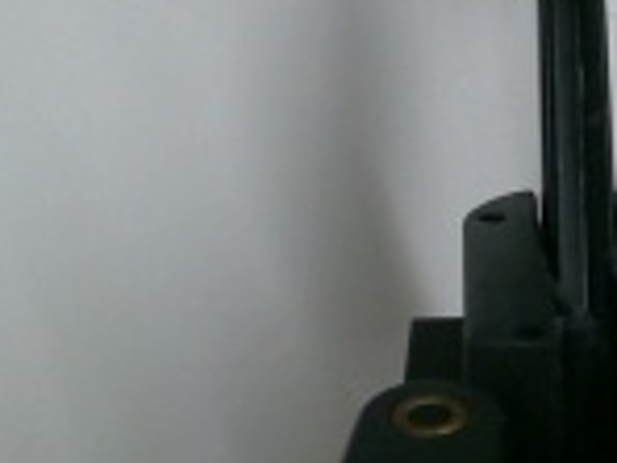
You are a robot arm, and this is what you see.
Prompt: What's the depth of the point at [535, 406] in this frame? Measure in inches. No need to be exact. Digits only.
Response: 3

Prompt: Looking at this photo, what's the depth of the point at [585, 173]? Measure in inches. No need to be exact. Digits only.
Response: 4

Prompt: Please determine how far apart the point at [535, 406] and the point at [577, 235] are. Measure in inches. No need to be exact. Digits only.
Response: 1

Prompt: Work out how far the point at [577, 281] is from the camera's viewpoint. Measure in inches. No need to be exact. Digits only.
Response: 4

Prompt: Guess how far the point at [577, 235] is from the lens. Measure in inches. No need to be exact. Digits only.
Response: 4

